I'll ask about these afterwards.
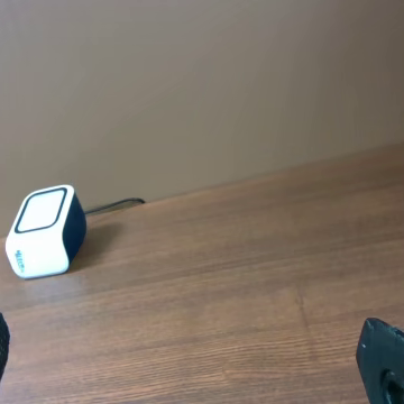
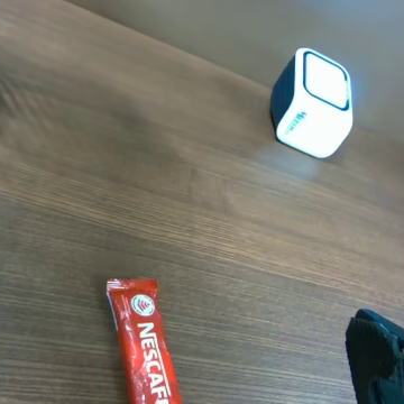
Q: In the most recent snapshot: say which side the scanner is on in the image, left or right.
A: Right
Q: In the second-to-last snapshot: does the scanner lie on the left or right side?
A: Left
